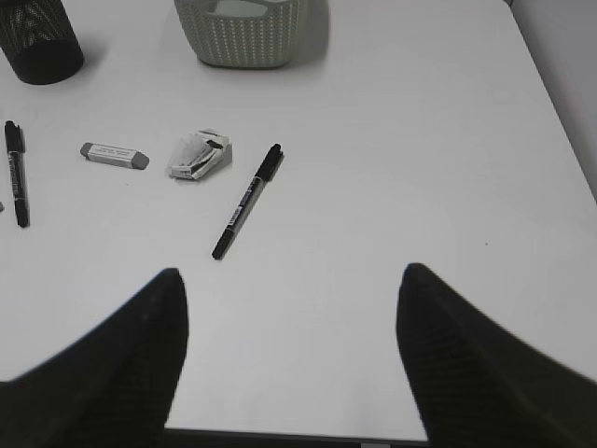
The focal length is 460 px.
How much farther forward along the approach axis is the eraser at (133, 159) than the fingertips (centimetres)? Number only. 33
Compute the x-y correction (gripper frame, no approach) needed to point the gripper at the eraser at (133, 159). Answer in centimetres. left: 15 and down: 7
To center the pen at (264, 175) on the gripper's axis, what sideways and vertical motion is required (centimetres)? left: 2 and down: 8
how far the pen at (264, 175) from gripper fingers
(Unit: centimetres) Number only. 32
